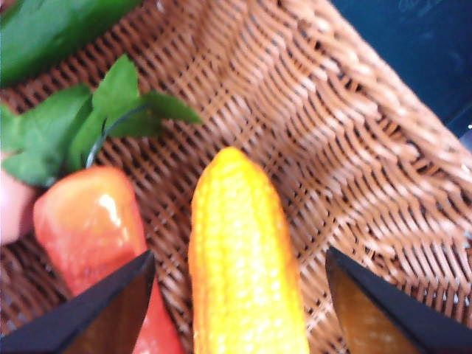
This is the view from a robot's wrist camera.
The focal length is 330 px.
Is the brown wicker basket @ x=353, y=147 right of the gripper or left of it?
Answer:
Right.
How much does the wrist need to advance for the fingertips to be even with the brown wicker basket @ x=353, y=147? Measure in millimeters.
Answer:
37 millimeters.
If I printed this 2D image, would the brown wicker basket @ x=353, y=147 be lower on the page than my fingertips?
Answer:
No.
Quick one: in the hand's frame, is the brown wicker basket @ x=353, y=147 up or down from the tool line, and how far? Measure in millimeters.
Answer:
Up by 32 millimeters.
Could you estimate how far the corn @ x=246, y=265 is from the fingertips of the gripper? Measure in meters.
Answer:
0.006 meters.
